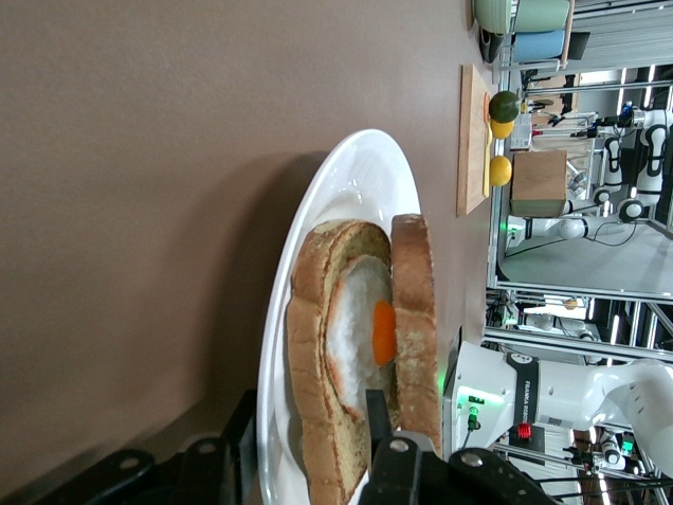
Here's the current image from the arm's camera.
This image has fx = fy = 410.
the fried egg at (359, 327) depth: 20.7 cm
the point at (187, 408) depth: 14.7 cm
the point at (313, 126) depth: 22.0 cm
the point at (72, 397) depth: 10.8 cm
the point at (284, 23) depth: 18.7 cm
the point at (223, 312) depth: 16.2 cm
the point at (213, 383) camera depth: 15.9 cm
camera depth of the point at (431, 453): 11.7 cm
